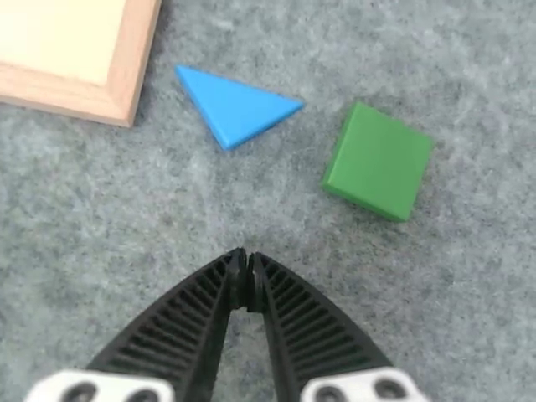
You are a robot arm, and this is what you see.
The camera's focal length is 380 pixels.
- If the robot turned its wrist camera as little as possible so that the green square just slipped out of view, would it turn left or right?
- Left.
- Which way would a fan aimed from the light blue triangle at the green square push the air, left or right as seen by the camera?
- Right.
